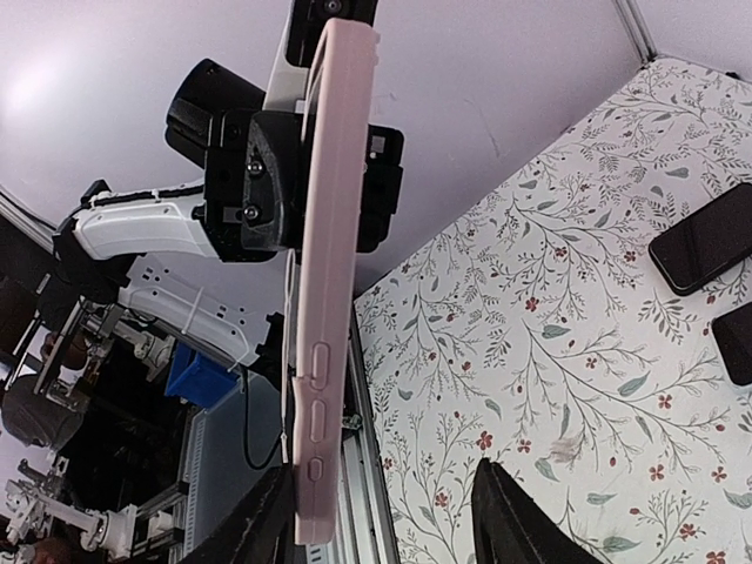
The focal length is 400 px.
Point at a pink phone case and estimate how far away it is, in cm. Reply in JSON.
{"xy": [341, 81], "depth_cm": 8.3}
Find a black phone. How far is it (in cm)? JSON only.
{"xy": [711, 240], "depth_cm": 29.8}
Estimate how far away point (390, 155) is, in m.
0.206
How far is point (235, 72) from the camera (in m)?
0.501
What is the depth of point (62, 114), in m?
0.467
